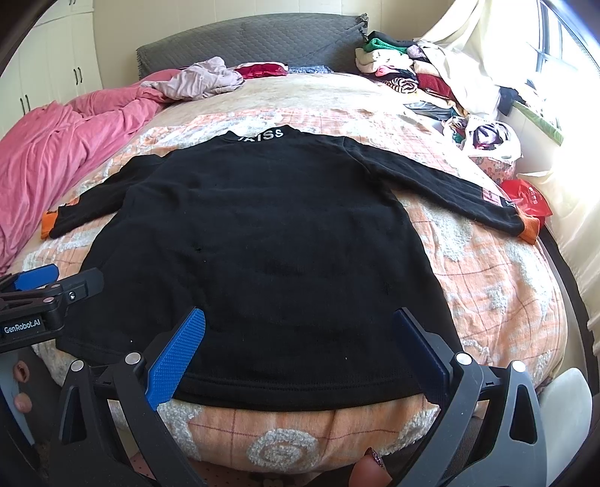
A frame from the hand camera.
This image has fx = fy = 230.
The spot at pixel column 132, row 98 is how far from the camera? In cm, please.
72.2 centimetres
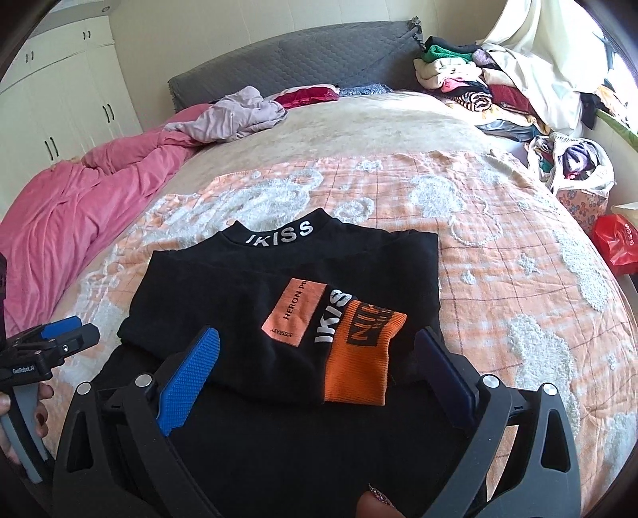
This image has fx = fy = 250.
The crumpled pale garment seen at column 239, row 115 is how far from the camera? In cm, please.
91.0 centimetres
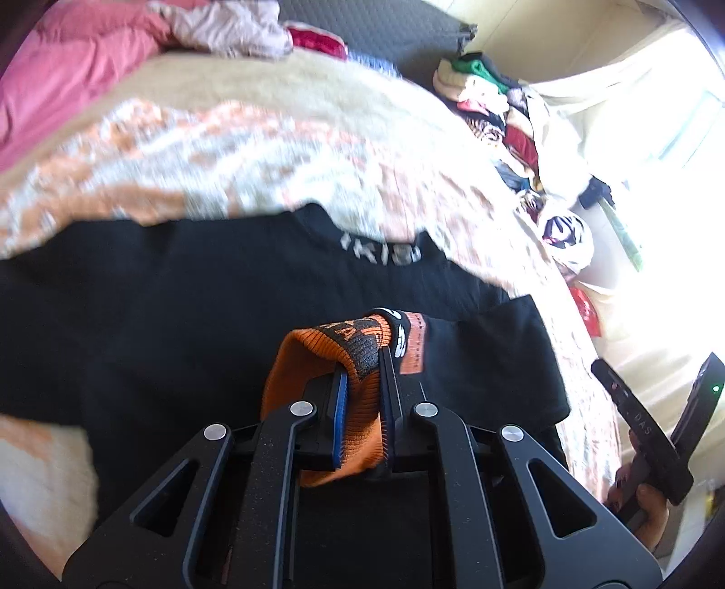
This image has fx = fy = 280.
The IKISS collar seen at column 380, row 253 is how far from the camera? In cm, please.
26.3 centimetres
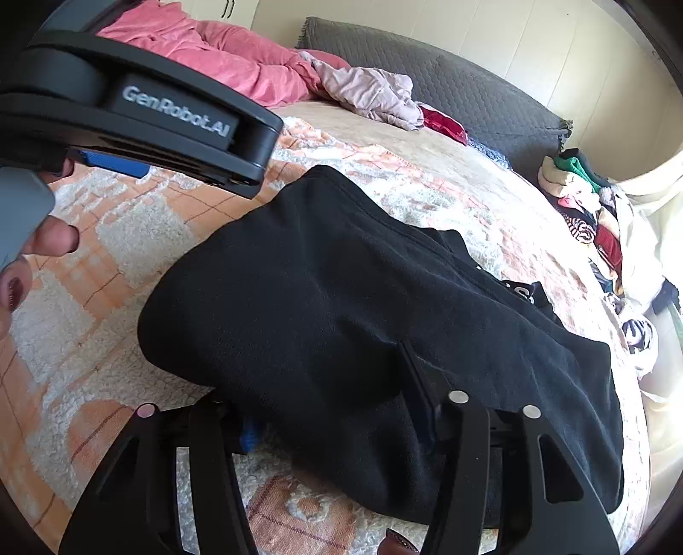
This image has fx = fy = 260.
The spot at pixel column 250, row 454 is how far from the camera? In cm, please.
9.3 centimetres
